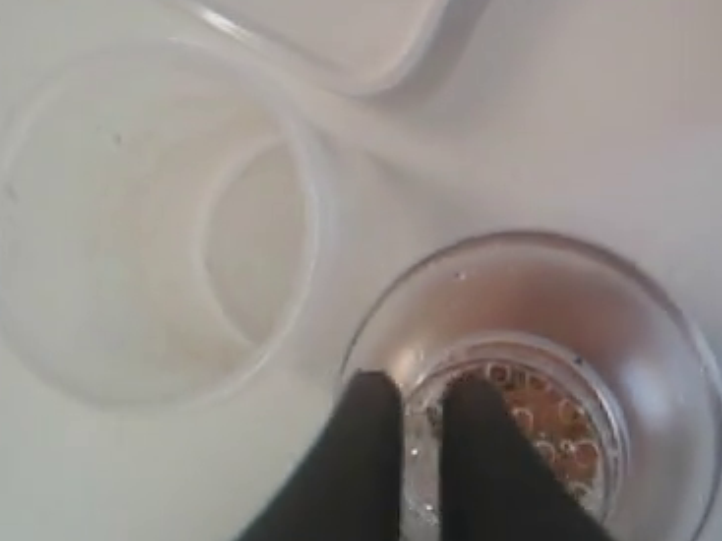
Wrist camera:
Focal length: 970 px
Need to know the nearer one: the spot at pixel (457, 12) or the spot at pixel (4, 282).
I'd say the spot at pixel (4, 282).

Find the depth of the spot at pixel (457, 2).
378 mm or so.

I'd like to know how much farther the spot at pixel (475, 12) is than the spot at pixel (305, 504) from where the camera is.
The spot at pixel (475, 12) is farther by 288 mm.

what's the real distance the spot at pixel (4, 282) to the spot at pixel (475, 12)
Looks like 202 mm.

